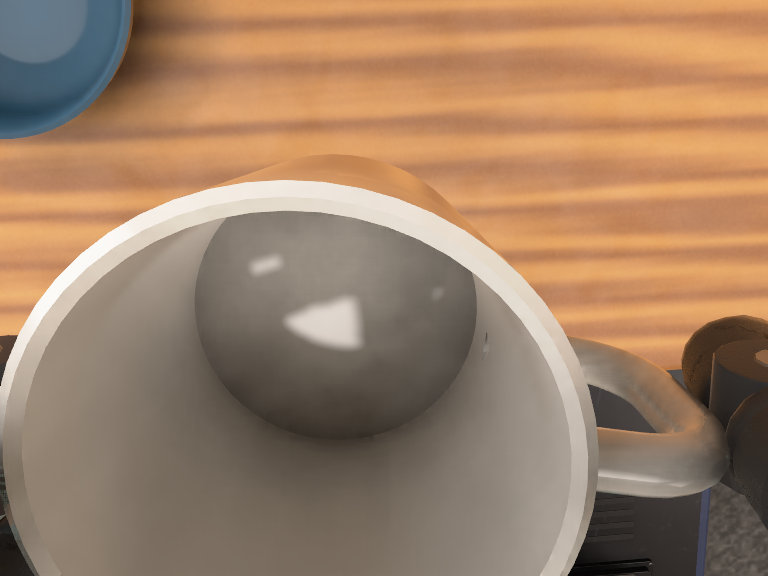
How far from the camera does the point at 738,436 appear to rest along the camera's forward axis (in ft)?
0.375

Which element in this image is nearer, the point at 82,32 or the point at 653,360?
the point at 82,32

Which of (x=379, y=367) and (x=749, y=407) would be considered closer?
(x=749, y=407)

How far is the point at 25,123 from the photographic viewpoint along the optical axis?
0.275 meters

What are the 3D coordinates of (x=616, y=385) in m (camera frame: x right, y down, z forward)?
(0.055, 0.023, 0.151)

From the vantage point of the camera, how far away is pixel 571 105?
319mm

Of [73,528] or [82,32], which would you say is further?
[82,32]

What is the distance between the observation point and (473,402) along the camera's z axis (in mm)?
161

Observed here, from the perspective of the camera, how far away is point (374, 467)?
0.171m

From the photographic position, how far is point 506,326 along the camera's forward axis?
0.436ft

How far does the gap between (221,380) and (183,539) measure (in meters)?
0.059

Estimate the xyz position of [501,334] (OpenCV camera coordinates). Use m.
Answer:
(0.026, 0.010, 0.143)

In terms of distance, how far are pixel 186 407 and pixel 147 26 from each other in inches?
8.65

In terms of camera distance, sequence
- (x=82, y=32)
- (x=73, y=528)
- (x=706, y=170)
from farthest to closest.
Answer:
(x=706, y=170) → (x=82, y=32) → (x=73, y=528)

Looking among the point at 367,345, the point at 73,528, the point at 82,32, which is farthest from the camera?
the point at 82,32

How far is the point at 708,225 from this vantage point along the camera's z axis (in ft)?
1.111

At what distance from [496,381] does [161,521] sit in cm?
7.8

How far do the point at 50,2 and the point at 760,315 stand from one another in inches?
15.52

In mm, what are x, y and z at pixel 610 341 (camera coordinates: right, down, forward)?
(126, 30, 355)

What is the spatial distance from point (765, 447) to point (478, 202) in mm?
237

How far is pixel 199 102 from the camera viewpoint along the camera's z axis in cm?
31.3

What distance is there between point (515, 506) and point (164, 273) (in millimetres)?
86

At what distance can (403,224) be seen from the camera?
0.278 feet
